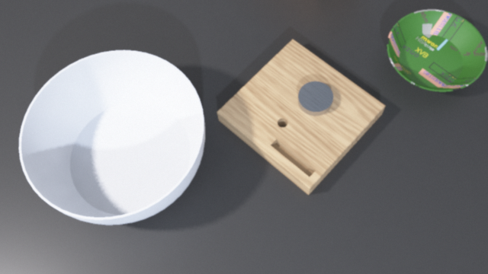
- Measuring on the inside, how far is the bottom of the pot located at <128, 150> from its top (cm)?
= 5
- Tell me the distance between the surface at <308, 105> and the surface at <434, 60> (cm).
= 13
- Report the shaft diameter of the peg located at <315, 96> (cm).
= 3
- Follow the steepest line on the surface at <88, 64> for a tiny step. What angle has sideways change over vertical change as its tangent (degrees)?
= 3
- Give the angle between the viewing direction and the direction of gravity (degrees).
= 24
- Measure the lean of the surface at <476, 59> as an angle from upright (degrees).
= 36
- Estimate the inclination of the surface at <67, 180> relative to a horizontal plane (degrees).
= 56
